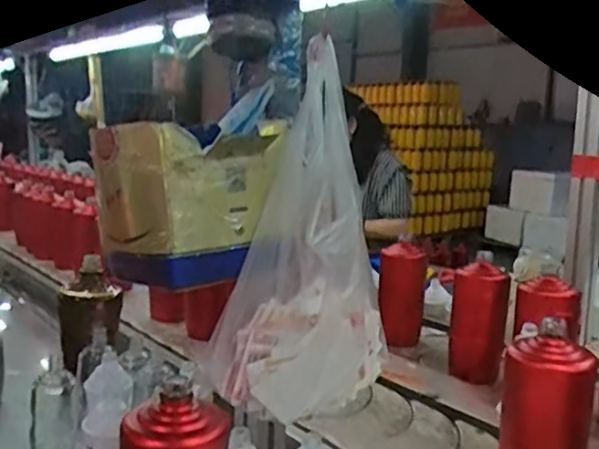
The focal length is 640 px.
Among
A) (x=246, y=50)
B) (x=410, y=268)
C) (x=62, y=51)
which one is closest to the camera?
(x=246, y=50)

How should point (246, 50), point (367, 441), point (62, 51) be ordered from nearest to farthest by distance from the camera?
point (246, 50) < point (367, 441) < point (62, 51)

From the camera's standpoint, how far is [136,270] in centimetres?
60.7

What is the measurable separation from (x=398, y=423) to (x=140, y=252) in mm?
451

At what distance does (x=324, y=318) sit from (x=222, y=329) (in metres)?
0.091

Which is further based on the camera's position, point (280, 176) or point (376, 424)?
point (376, 424)

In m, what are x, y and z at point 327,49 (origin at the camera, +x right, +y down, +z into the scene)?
(0.024, -0.153, 0.557)

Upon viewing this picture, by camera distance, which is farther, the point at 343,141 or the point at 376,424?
the point at 376,424

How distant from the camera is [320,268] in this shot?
579 millimetres

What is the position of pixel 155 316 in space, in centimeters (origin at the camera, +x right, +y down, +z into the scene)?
(-27.2, 17.3, 120.0)

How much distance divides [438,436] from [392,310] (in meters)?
0.310

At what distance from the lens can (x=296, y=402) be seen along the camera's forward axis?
0.576 meters

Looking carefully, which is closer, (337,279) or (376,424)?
(337,279)

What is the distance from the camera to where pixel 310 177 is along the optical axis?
0.553m

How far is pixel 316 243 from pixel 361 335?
0.113 m

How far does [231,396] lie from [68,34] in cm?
234.6

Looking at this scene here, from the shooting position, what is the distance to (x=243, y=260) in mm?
551

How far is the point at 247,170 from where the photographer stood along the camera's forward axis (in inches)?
21.58

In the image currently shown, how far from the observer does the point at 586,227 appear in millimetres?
1058

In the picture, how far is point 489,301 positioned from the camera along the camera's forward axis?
0.949 meters

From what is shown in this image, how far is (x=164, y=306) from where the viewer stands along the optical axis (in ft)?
3.818

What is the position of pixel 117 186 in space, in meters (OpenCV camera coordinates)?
(-0.155, -0.032, 0.539)

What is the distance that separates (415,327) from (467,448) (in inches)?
14.17
